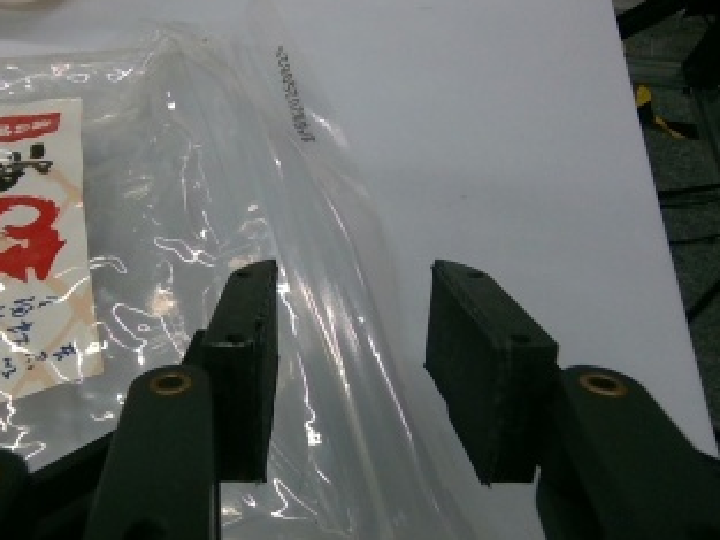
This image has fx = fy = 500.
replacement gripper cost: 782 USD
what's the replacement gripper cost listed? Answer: The replacement gripper costs 782 USD.
need distance the point at 56,279 to pixel 357,139
Use cm. Answer: 10.7 cm
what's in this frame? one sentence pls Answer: A black two-finger gripper is open over a clear plastic bag with a red-printed paper label, lying on a white table.
I'd like the distance from the camera to the point at 56,279. Use cm. Answer: 11.7 cm
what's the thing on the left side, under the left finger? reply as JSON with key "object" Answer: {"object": "clear plastic bag"}
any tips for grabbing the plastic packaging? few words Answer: Pinch a loose fold, pull gently.
What's farther from the viewpoint: pixel 129,361 or pixel 357,139? Answer: pixel 357,139
Of the two, pixel 320,327 and pixel 355,173, which one is farther back? Answer: pixel 355,173
